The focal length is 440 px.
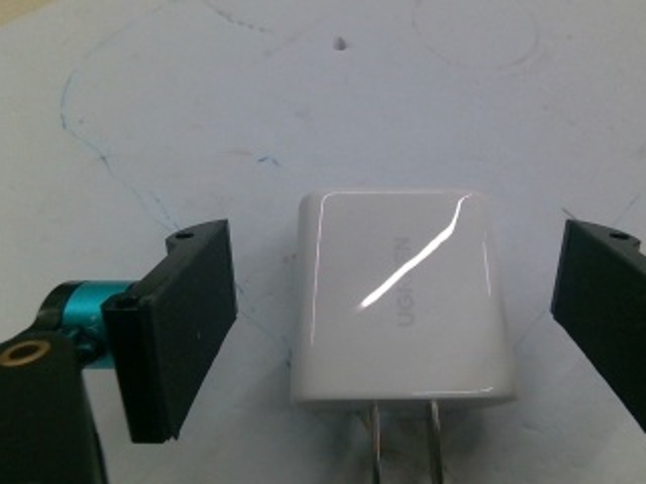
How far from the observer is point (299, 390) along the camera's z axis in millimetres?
87

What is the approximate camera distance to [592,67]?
157 millimetres

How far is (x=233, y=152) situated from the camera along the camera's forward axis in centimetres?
14.2

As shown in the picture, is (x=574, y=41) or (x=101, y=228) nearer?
(x=101, y=228)

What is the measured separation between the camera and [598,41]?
0.164 meters

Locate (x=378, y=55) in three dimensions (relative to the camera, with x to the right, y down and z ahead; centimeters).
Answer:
(2.1, -6.9, 16.1)

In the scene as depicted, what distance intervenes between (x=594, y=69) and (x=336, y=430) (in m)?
0.157

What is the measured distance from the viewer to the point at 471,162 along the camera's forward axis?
0.455 feet

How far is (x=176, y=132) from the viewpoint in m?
0.147

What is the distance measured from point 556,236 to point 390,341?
70 mm

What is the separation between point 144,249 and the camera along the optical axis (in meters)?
0.127

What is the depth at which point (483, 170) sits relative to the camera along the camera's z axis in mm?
137

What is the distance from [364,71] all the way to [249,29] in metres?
0.048

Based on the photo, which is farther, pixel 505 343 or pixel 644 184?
pixel 644 184

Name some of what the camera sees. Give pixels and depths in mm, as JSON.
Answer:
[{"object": "small white plug-in charger", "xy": [400, 295], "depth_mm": 93}]

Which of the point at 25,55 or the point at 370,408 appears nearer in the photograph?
the point at 370,408

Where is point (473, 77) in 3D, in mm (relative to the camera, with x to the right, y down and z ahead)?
(55, -60, 155)

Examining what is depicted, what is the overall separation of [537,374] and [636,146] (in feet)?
0.296
